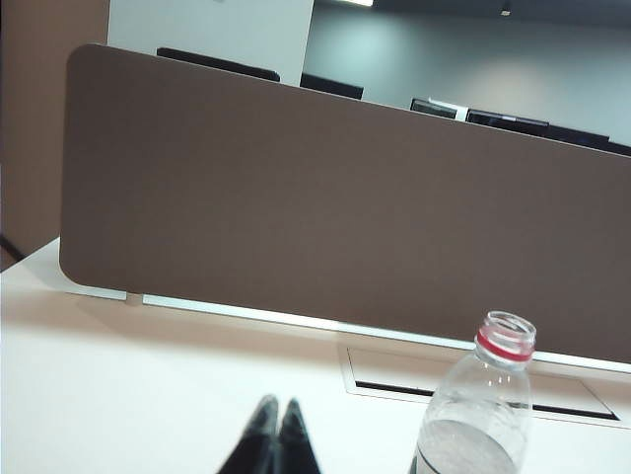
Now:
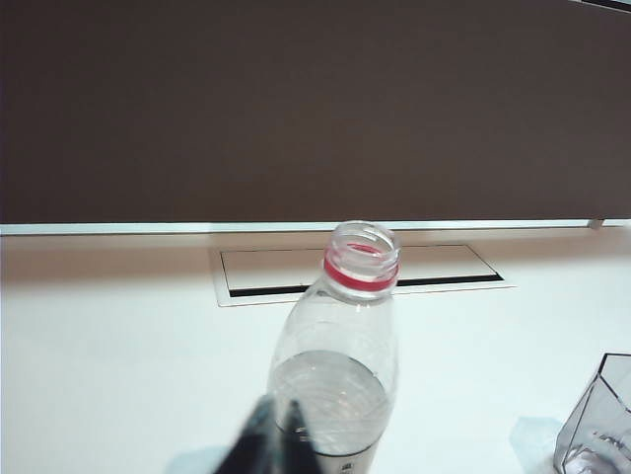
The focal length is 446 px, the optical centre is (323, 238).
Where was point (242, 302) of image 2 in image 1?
[367, 393]
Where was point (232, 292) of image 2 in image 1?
[358, 383]
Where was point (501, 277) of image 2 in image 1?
[617, 418]
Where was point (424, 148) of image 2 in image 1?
[539, 281]
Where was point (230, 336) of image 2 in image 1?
[356, 419]
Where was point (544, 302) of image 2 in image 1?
out of view
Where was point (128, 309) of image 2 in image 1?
[276, 381]
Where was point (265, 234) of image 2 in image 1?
[385, 340]
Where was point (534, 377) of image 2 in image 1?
out of view
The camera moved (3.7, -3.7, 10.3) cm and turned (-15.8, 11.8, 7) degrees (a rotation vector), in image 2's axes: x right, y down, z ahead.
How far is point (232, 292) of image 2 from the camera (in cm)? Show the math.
Match in image 1: (358, 383)
Lens distortion: small
Corrected for the turn = (358, 383) rotated by (15.8, -11.8, -7) degrees = (275, 256)
Parallax in x = 275 - 232 = 43 px
Pixels from centre = 275 - 323 = -48 px
Depth = (focal length · move right - pixels from centre · move ahead) / parallax = (446 · 3.7 - (-48) · 10.3) / 43 = (1650.2 - (-494.4)) / 43 = 2144.6 / 43 = 49.9 cm
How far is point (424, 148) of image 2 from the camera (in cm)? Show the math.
Match in image 1: (539, 281)
Lens distortion: small
Corrected for the turn = (539, 281) rotated by (15.8, -11.8, -7) degrees = (433, 138)
Parallax in y = 138 - 148 = -10 px
Pixels from centre = 138 - 238 = -100 px
Depth = (focal length · move down - pixels from centre · move ahead) / parallax = (446 · (-3.7) - (-100) · 10.3) / (-10) = (-1650.2 - (-1030)) / (-10) = -620.2 / (-10) = 62.0 cm
